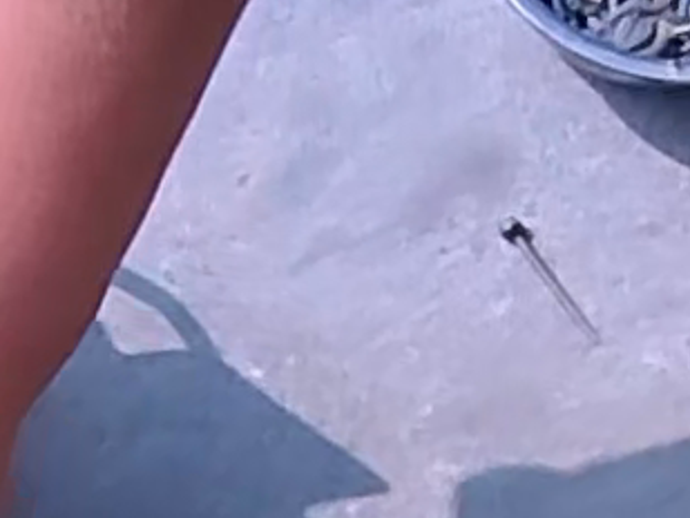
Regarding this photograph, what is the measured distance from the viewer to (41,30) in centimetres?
13.9

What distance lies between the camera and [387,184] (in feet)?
2.141

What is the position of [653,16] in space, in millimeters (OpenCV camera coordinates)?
(143, -113, 646)

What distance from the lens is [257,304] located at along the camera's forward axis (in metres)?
0.640

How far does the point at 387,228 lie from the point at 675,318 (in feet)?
0.449

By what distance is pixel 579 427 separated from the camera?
0.612 metres

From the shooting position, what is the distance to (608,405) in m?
0.614

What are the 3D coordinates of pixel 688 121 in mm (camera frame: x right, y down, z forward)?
(161, -64, 651)

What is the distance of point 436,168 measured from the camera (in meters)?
0.655

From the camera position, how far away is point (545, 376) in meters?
0.620

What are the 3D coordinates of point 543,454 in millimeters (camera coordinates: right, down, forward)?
(87, 86, 610)

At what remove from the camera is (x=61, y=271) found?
15.2 centimetres

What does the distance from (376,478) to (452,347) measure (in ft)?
0.223

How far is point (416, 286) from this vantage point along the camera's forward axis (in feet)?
2.082

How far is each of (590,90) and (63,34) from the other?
542 millimetres

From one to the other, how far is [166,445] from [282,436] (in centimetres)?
5.1
